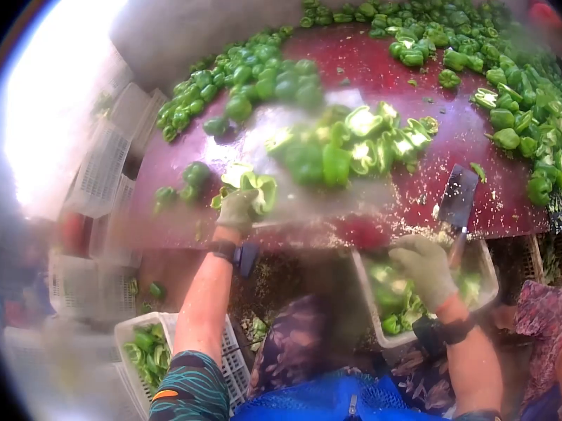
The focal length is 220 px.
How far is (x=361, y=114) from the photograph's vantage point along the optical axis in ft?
1.644

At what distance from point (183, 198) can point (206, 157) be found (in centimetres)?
17.5

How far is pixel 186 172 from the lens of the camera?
2.069 ft

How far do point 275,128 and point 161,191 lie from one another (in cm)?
45.3

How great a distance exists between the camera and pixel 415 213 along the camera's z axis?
1.418 ft

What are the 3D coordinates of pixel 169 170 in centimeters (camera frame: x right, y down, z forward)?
(-45.7, -16.8, 79.0)

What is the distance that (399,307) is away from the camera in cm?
41.6

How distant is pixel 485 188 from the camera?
0.365m

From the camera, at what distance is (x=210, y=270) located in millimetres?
352

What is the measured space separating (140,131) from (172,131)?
21.62 inches

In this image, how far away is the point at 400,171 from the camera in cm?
47.3

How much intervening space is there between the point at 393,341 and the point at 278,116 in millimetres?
713

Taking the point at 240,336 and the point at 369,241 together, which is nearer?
the point at 369,241

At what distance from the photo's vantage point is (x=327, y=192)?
522 millimetres

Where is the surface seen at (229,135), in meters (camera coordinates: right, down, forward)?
(-0.185, -0.262, 0.713)

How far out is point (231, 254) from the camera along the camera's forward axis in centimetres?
39.5

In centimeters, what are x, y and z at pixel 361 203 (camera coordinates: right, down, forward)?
(18.8, -1.7, 48.6)

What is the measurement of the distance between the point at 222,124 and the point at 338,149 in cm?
42.1

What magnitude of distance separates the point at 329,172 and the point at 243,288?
1.969 feet
